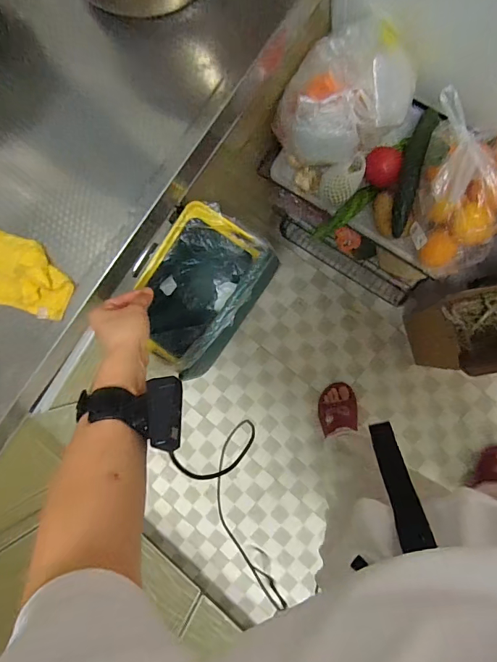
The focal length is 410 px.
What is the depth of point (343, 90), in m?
0.576
